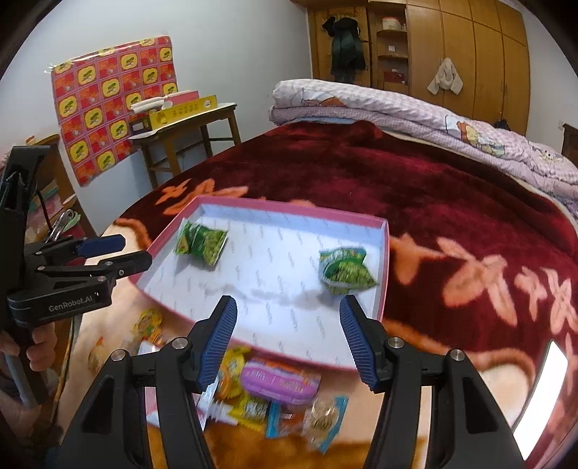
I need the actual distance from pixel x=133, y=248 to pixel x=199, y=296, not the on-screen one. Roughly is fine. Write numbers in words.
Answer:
nineteen centimetres
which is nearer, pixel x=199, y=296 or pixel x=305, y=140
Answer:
pixel x=199, y=296
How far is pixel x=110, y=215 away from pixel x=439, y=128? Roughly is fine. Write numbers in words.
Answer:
one hundred seventy-eight centimetres
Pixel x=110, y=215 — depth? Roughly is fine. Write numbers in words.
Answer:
one hundred three centimetres
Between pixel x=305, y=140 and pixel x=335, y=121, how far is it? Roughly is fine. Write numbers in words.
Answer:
thirty-five centimetres
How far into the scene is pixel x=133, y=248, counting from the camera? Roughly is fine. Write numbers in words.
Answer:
thirty-one centimetres
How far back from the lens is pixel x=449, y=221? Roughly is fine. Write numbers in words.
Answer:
thirty centimetres
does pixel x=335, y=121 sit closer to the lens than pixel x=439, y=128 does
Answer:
no
